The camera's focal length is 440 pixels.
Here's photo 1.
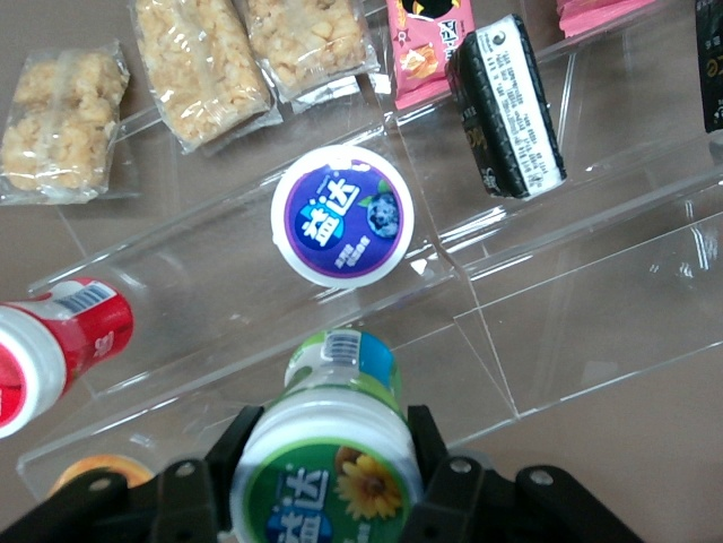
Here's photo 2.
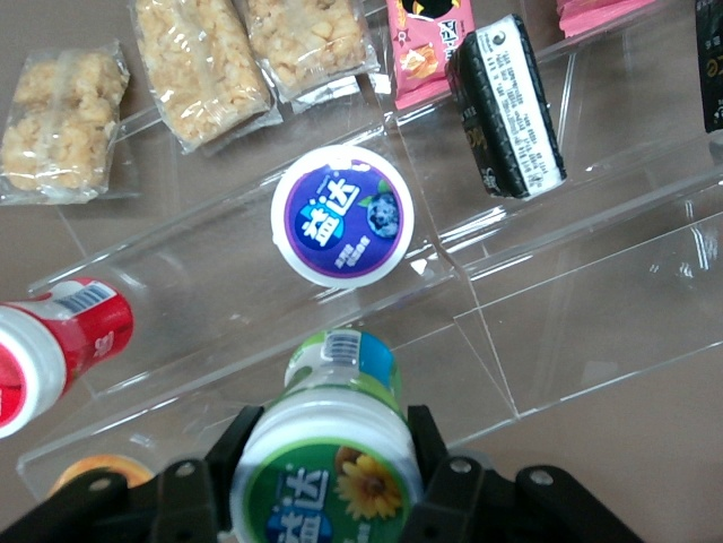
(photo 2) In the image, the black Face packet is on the right.
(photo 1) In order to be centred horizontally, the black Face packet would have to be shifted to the left.
